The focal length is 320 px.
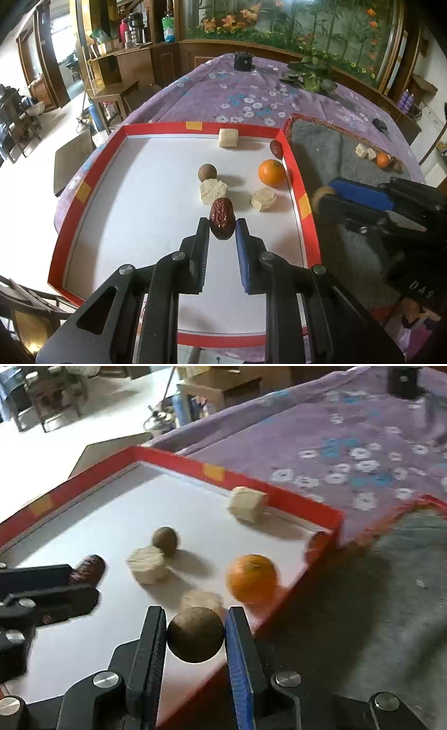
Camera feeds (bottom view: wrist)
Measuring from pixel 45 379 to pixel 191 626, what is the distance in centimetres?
313.1

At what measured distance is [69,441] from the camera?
2333 millimetres

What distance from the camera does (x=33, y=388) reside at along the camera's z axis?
7.541 ft

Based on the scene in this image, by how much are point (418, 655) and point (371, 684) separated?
1.54 inches

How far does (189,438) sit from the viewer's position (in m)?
0.402

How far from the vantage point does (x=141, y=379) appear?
3.274 m

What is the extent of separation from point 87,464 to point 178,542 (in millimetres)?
875

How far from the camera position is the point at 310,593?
217 mm

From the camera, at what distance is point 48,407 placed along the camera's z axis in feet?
9.069

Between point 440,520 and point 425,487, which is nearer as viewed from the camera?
point 440,520

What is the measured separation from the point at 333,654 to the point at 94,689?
154 millimetres

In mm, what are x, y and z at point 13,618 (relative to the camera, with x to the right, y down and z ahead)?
(-86, 31, 113)

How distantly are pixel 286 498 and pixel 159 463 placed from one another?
0.163 metres

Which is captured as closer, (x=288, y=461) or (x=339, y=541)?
(x=339, y=541)

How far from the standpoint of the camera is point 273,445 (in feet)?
1.224

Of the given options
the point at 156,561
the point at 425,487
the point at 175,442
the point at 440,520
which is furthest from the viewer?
the point at 175,442

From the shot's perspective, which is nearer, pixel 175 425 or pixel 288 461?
pixel 288 461

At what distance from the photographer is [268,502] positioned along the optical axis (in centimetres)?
27.8

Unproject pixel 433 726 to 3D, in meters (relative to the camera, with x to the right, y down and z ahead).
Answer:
(0.125, 0.104, 0.139)

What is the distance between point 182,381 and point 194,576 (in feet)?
5.204

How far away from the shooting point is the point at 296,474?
1.072 feet

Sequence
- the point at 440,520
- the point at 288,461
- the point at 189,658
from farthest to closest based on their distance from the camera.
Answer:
the point at 288,461 > the point at 440,520 > the point at 189,658

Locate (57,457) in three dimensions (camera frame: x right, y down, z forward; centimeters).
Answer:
(-124.7, -68.7, 216.3)
